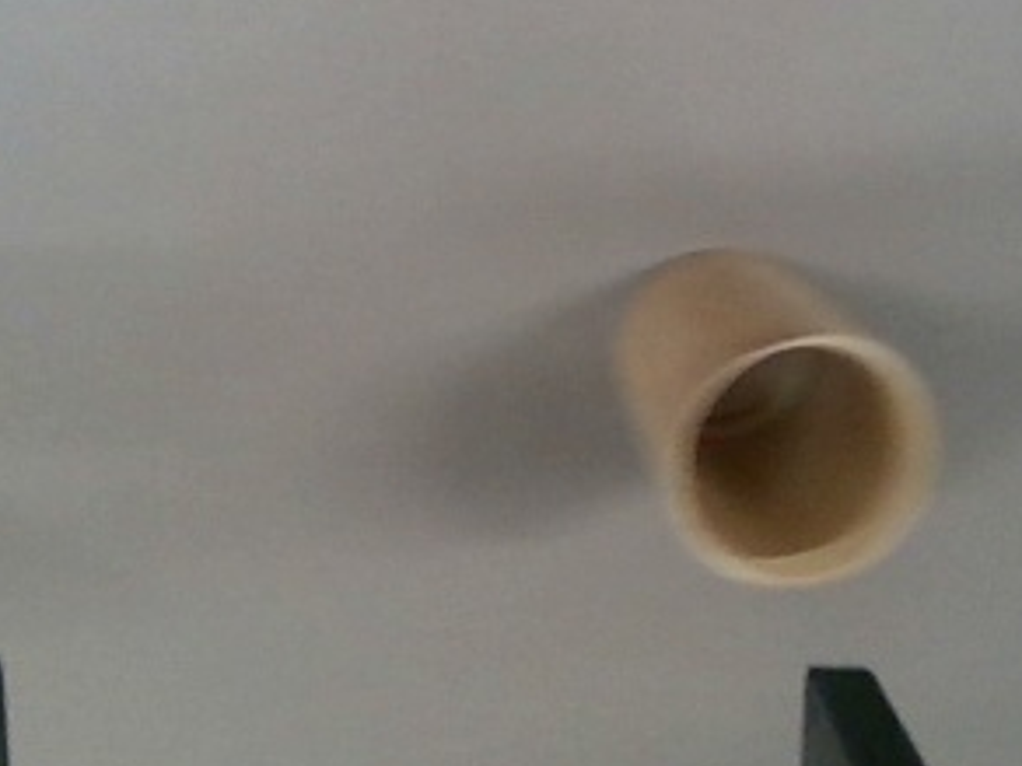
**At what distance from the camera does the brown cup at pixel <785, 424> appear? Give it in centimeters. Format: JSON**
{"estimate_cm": 51.4}

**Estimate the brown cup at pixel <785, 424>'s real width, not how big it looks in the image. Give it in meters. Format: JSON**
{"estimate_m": 0.084}

